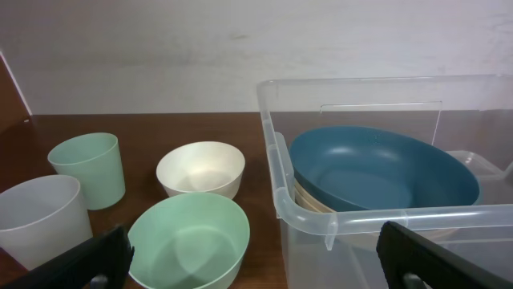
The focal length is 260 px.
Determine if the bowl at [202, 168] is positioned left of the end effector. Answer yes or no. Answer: yes
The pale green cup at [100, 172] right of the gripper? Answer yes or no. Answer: no
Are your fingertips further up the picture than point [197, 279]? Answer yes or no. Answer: Yes.
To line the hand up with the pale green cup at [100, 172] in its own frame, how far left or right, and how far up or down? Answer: The sideways and vertical offset from the gripper's axis to the pale green cup at [100, 172] is 19.2 cm to the left and 9.8 cm down.
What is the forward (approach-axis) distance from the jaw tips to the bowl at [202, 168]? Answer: The forward distance from the fingertips along the approach axis to the bowl at [202, 168] is 27.5 cm.
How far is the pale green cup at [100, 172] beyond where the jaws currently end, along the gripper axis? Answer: The approach-axis offset between the TCP and the pale green cup at [100, 172] is 19.8 cm.
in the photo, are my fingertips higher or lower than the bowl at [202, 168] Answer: In the photo, the fingertips appear lower than the bowl at [202, 168].
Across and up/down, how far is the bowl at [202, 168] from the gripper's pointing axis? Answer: To center the bowl at [202, 168] on the tool axis, the gripper moves 8.5 cm to the left and 13.7 cm down.
